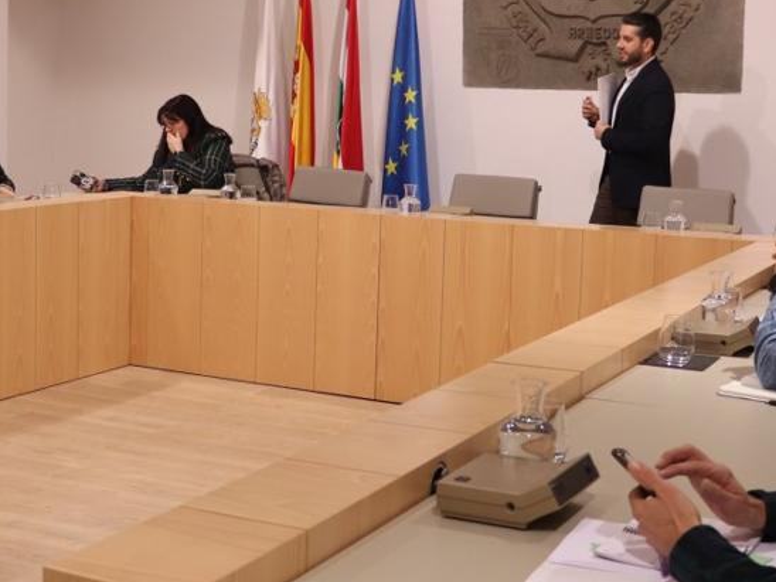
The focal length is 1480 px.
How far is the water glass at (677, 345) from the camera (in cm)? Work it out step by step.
Endpoints: (679, 316), (679, 368)
True size ≈ 13.7 cm
Apparent size = 368 - 316 = 52 px
Distance from the camera = focal length × true size / apparent size = 1480 × 13.7 / 52 = 389.9 cm
